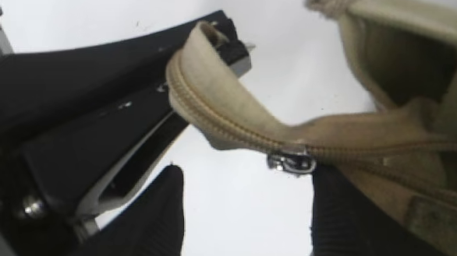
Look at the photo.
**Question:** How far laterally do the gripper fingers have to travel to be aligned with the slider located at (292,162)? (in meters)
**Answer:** right: 0.012 meters

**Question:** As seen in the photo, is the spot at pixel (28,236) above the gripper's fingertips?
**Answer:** no

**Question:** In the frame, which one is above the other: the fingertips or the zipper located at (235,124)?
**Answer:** the zipper located at (235,124)

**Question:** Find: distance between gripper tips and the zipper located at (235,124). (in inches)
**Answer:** about 1.1 inches

